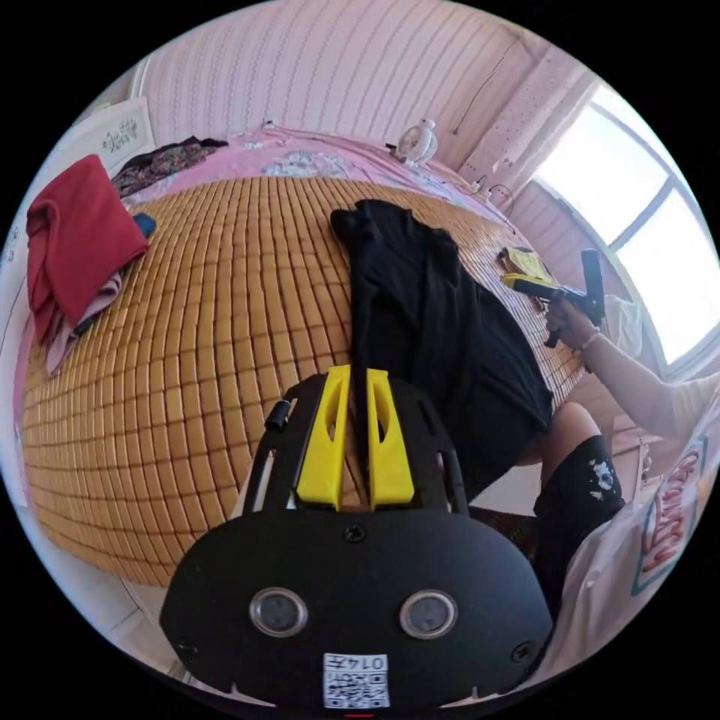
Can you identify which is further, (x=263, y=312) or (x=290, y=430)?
(x=263, y=312)

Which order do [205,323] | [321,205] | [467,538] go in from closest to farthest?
[467,538] → [205,323] → [321,205]

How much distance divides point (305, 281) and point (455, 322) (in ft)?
0.919

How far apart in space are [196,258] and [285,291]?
0.194m

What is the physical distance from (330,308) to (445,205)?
0.795 metres

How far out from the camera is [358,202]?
44.5 centimetres

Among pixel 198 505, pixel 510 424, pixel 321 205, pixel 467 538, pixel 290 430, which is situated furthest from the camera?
pixel 321 205

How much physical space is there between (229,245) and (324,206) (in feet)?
0.866

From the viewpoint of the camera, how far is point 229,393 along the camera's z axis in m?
0.222

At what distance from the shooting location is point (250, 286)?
0.285 metres

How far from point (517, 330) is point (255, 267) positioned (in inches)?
22.67

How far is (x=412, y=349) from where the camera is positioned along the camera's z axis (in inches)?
12.51

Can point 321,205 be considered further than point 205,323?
Yes

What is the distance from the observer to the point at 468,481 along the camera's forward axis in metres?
0.264

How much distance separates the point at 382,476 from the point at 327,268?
1.172 feet

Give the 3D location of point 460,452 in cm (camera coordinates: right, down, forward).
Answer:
(14.4, 12.6, 27.5)

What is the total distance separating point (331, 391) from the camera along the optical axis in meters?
0.101

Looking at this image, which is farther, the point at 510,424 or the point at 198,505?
the point at 510,424

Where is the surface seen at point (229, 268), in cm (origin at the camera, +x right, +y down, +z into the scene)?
(-22.2, -16.3, 28.7)

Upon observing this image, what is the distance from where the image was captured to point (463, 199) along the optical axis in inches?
33.49

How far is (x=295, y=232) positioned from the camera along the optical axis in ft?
1.191

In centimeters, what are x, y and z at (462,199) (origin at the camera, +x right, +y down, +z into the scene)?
(53.6, -89.8, 84.6)

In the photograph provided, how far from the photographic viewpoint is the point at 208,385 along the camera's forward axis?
21.6 centimetres
